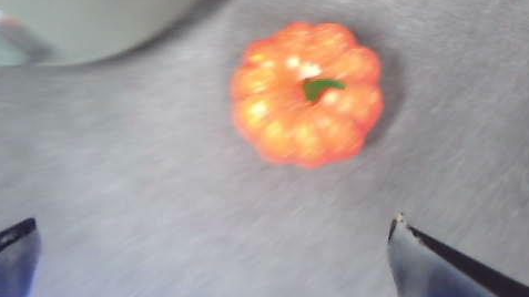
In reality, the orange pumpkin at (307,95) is 8.0 cm wide.
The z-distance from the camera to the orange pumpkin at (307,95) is 25.9 cm.
